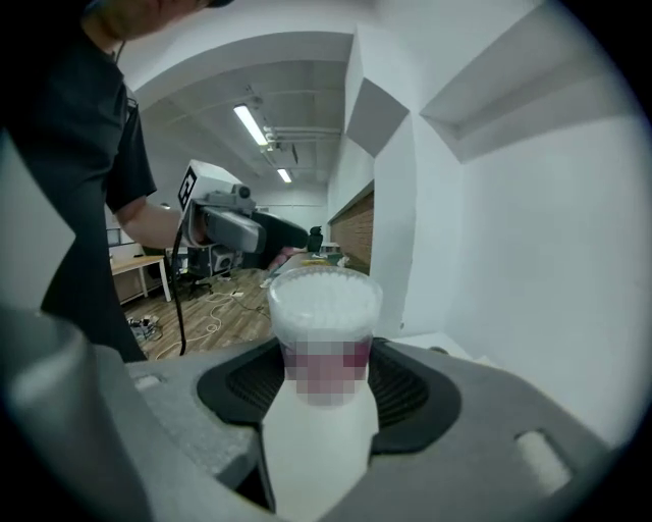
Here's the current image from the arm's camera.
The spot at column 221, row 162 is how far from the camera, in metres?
3.255
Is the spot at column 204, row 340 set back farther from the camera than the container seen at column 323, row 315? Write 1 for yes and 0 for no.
1
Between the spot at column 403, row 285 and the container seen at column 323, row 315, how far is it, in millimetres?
489
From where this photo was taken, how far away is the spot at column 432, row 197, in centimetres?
40.7
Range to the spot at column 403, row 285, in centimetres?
48.6
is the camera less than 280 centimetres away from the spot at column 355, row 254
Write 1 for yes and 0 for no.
1
